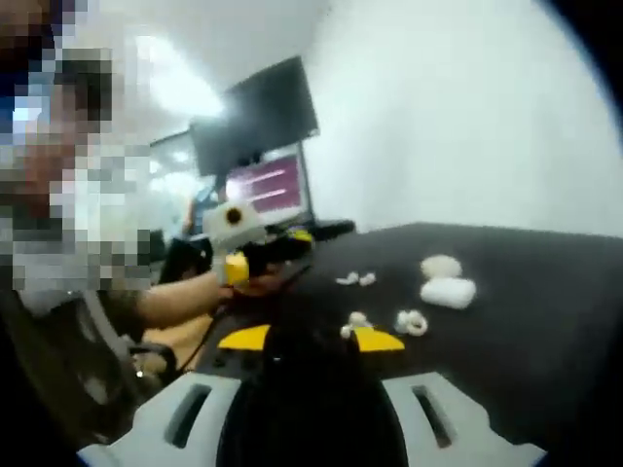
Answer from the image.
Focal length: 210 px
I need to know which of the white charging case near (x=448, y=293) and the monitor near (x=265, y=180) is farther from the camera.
The monitor
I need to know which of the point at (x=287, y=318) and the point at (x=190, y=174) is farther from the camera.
The point at (x=190, y=174)
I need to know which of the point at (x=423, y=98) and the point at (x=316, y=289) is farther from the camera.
The point at (x=423, y=98)
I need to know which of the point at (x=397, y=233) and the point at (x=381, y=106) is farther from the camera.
The point at (x=381, y=106)
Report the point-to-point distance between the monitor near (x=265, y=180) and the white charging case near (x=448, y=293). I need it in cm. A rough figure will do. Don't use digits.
Seventy-six centimetres
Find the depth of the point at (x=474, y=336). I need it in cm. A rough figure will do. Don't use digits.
Eleven centimetres
